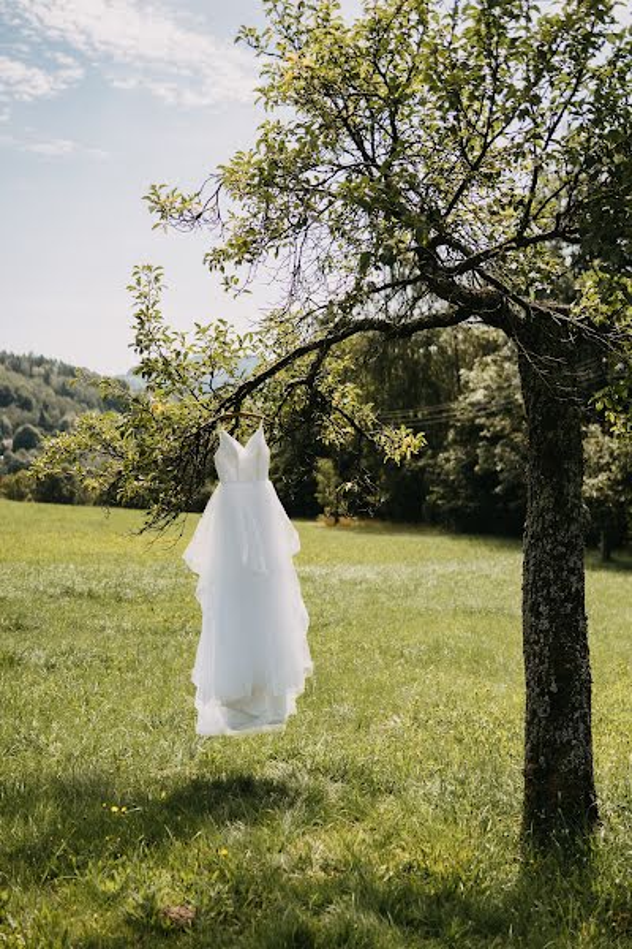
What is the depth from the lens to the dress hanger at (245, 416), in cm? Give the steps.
Edge pixels: (220, 414), (270, 417)
Physical span across the line of sight ≈ 35.2 cm
Span in the image = sqrt((270 - 220)^2 + (417 - 414)^2) = 50 px
Focal length ≈ 850 px
Depth = focal length * physical span / span in the image = 850 * 35.2 / 50 = 598.4 cm
